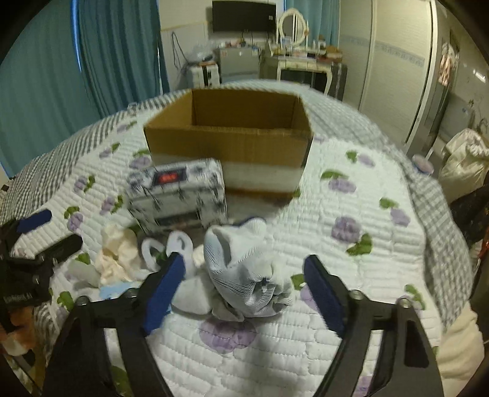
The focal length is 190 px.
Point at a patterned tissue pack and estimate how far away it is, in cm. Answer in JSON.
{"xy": [177, 192], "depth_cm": 18.2}
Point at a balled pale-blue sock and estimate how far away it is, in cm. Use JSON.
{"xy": [241, 271], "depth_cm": 12.2}
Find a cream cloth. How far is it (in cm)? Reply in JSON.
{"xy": [116, 253], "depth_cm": 18.5}
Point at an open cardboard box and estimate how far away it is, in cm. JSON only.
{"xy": [229, 143], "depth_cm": 20.9}
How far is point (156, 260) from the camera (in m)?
0.189
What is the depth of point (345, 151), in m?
0.349
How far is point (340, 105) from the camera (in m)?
0.489
